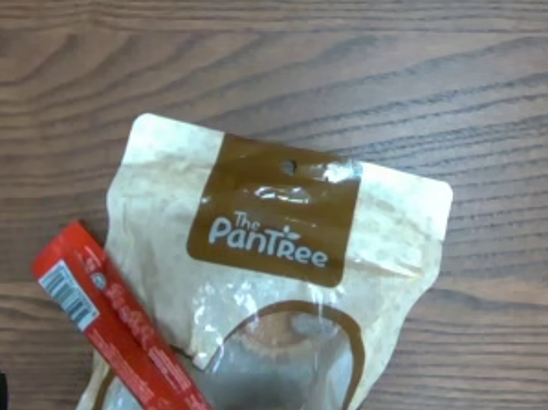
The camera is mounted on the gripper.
**Question:** Find the distance between point (178,125) and the Pantree pouch seen at (270,268).
**Answer:** 8.5 cm.

**Question:** In the actual world, point (136,19) is how far from point (365,147)?
**Answer:** 12.8 cm.

**Question:** Need depth of the Pantree pouch seen at (270,268) from the camera.
**Answer:** 25.9 cm.

**Question:** Check: point (178,125) nearer than 50 cm to camera?
**Answer:** Yes.

**Question:** Point (420,83) — depth?
**Answer:** 28.5 cm.

**Question:** How far is point (233,57) from me, looking through this camera?
**Answer:** 28.9 cm.

**Question:** What's the 3D distance point (167,379) to point (233,57)?
**Answer:** 15.1 cm.

**Question:** Point (136,19) is how far from the camera?
**Answer:** 29.1 cm.

